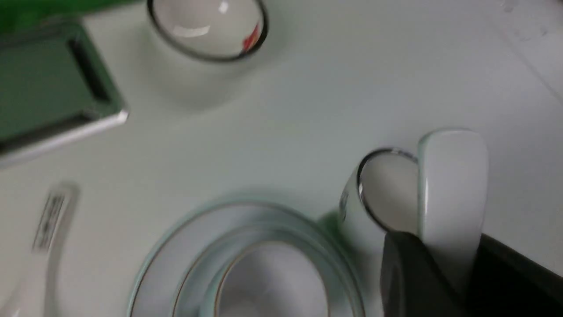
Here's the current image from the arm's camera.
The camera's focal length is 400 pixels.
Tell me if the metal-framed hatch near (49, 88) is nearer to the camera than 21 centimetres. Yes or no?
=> No.
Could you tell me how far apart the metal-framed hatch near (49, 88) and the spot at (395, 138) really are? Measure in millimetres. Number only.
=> 354
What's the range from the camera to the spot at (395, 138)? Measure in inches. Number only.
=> 18.1
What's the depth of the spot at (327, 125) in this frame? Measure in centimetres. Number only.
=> 43.8
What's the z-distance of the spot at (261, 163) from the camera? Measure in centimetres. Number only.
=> 38.5
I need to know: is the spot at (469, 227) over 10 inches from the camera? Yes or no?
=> No.
